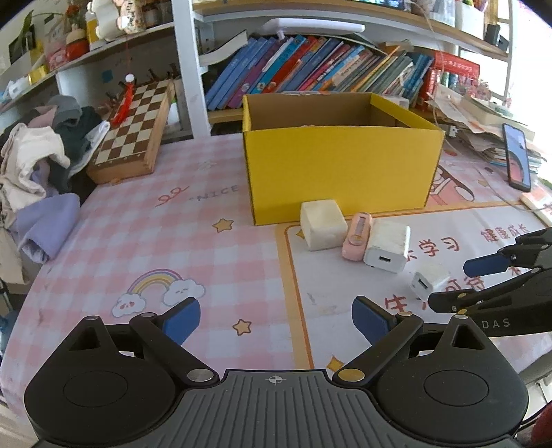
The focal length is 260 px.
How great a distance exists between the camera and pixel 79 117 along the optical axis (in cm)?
42.1

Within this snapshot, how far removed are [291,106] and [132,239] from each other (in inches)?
12.90

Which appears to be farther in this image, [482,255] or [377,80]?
[377,80]

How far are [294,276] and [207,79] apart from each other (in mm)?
567

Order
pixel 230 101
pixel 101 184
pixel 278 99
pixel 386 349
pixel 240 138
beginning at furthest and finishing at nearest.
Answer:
pixel 230 101 > pixel 240 138 > pixel 101 184 > pixel 278 99 > pixel 386 349

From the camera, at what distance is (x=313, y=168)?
0.259 meters

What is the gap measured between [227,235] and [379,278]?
17.3cm

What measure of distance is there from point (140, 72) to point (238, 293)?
838 mm

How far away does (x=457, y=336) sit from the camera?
0.075 metres

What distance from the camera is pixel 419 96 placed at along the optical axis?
1.922 ft

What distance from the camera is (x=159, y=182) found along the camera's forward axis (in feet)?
1.335

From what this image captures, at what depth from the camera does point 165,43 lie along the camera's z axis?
58.9 centimetres

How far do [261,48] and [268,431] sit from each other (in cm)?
67.8

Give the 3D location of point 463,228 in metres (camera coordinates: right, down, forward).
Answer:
(0.255, -0.012, 0.284)

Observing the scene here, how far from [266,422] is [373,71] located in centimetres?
72.2

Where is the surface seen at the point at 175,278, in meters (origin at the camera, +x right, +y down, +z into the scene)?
(-0.105, 0.042, 0.251)

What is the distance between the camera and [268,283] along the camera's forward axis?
243 mm

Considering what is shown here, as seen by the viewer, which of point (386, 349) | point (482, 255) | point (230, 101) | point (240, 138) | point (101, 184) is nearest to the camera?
point (386, 349)

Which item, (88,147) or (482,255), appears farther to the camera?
(88,147)

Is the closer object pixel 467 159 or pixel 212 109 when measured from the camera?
pixel 467 159

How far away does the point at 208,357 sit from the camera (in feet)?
0.616

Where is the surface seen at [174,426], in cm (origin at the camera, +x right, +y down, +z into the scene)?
(-2.1, 4.0, 4.0)

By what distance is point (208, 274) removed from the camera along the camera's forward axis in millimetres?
253
